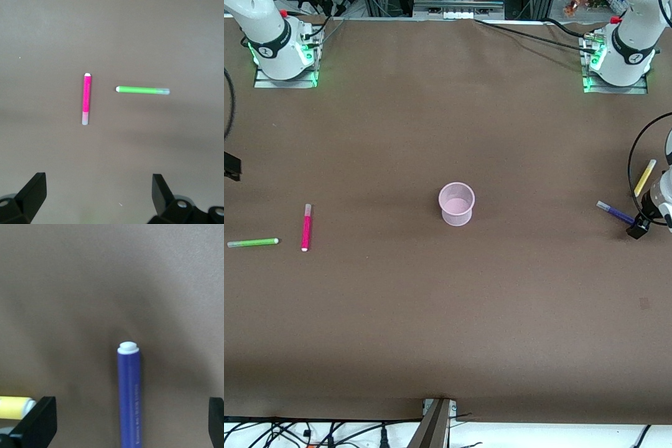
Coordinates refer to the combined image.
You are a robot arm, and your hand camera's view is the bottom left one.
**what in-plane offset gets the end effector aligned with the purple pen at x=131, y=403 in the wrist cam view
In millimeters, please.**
3 millimetres to the left, 9 millimetres down.

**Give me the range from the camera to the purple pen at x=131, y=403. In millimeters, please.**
183 millimetres.

